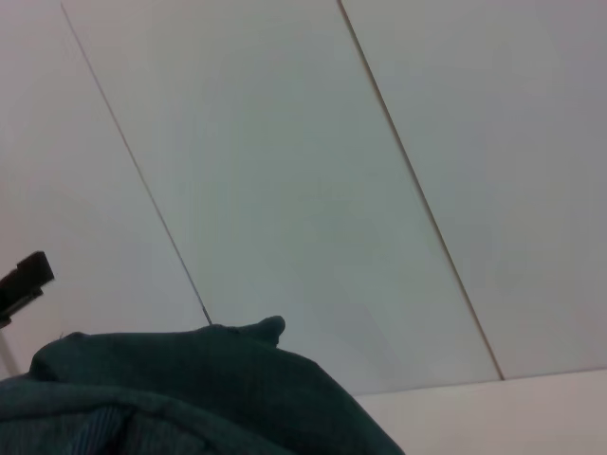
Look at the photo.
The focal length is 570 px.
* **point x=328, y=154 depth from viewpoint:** 582 mm
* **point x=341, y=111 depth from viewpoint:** 558 mm
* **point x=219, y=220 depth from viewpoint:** 709 mm
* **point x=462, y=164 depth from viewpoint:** 502 mm
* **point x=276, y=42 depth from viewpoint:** 578 mm
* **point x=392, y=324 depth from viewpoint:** 599 mm
